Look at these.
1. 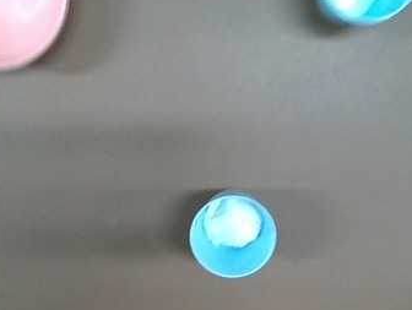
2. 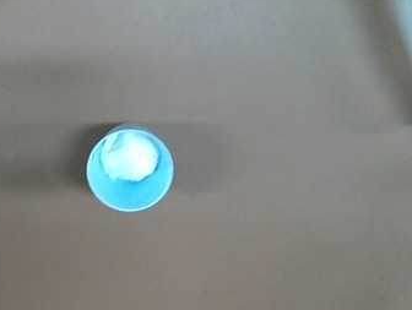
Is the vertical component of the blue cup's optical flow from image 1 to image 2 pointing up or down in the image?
up

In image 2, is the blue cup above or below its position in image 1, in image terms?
above

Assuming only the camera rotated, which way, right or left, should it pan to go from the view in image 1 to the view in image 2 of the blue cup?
right

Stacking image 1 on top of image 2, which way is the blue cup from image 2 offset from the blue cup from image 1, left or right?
left

